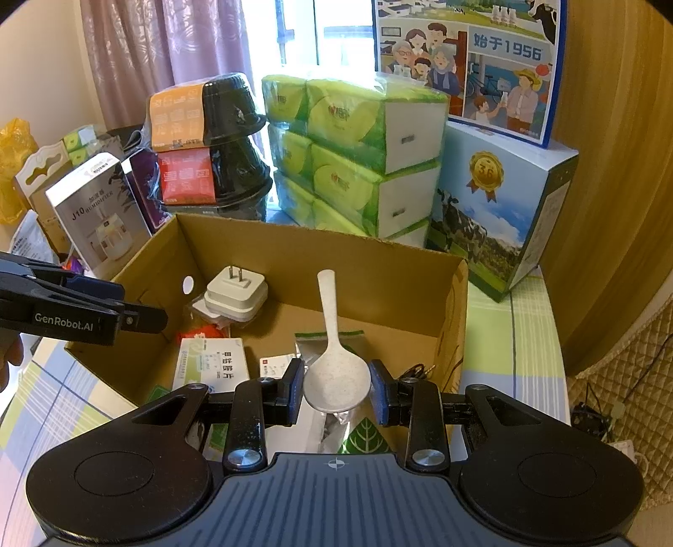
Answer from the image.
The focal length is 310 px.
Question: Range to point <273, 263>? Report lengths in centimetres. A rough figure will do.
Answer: Point <273, 263> sits 35 cm from the camera.

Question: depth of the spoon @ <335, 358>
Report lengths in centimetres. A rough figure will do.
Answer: In camera coordinates, the spoon @ <335, 358> has a depth of 14 cm.

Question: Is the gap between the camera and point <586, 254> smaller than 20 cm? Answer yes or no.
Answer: no

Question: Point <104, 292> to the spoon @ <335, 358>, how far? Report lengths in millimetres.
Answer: A string stretched from point <104, 292> to the spoon @ <335, 358> would measure 204 mm.

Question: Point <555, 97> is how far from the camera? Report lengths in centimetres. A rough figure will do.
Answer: The distance from the camera to point <555, 97> is 23 cm.

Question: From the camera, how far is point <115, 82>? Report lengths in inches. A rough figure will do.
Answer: From the lens, point <115, 82> is about 44 in away.

